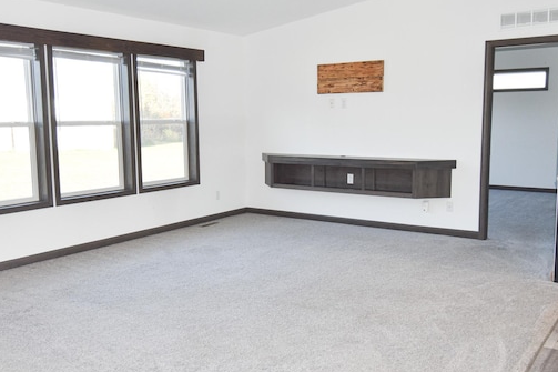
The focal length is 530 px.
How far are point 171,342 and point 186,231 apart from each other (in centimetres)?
313

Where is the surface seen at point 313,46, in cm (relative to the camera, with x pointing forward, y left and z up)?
(661, -43, 173)

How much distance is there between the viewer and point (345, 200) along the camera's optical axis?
6607mm

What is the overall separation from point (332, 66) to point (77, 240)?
3527mm

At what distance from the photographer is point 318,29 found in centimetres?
654

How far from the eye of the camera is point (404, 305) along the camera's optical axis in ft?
12.3

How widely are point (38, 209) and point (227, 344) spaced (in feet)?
8.93

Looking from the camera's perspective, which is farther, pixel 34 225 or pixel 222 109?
pixel 222 109

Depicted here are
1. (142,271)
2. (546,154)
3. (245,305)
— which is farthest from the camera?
(546,154)

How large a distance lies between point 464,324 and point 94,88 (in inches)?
163

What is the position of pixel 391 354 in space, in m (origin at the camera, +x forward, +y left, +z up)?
(2.99, -0.63, -0.94)

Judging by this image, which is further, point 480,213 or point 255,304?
point 480,213

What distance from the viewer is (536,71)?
8.81 metres

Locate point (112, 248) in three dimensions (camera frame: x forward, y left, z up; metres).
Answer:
(5.47, 1.71, -0.64)

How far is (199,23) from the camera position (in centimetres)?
626

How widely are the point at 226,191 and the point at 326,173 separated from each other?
1.40m

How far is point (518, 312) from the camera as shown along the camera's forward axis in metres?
3.58

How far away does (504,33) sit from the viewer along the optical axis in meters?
5.42

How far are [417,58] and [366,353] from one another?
3892 mm

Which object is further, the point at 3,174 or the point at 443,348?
the point at 3,174

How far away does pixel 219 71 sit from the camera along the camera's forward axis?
6840mm

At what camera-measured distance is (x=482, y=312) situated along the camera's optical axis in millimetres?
3595

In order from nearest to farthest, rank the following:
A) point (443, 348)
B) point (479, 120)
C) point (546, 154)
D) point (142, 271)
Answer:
point (443, 348)
point (142, 271)
point (479, 120)
point (546, 154)
